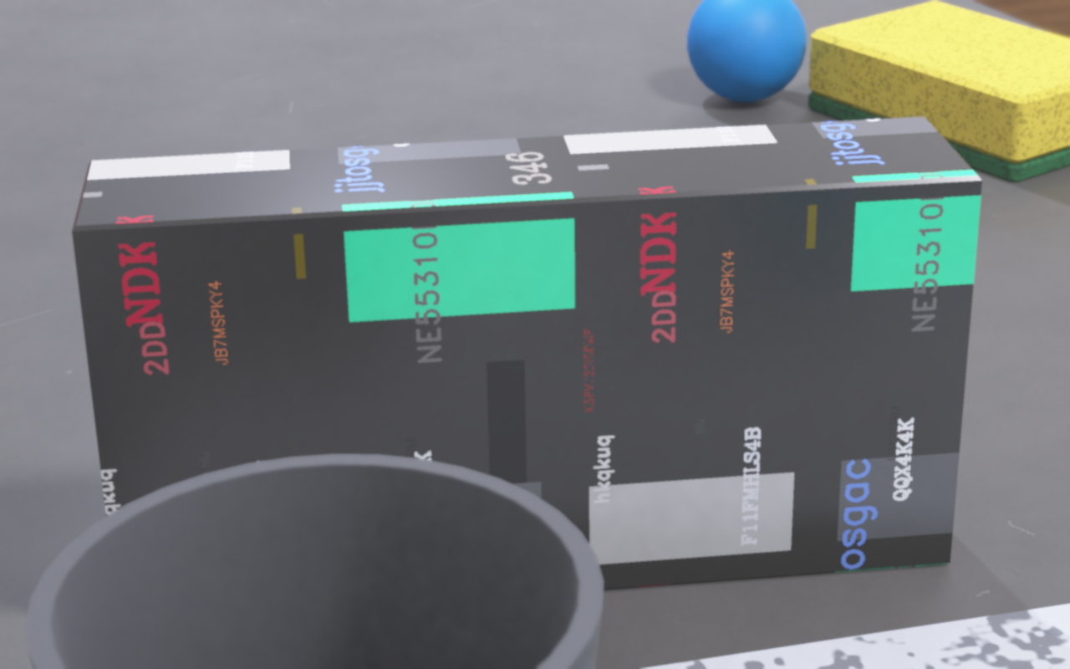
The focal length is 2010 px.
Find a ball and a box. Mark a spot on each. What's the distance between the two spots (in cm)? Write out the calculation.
Ball: at (746, 47), depth ≈ 70.0 cm
Box: at (562, 330), depth ≈ 40.2 cm
Offset in the image plane ≈ 12.0 cm
Depth offset = 70.0 - 40.2 = 29.8 cm
Total distance = √(offset in the image plane² + depth offset²) = √(12.0² + 29.8²) = 32.1 cm
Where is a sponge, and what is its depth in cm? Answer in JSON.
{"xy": [952, 83], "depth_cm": 65.7}
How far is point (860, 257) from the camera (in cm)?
40.3
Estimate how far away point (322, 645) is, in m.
0.283
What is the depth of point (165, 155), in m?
0.684
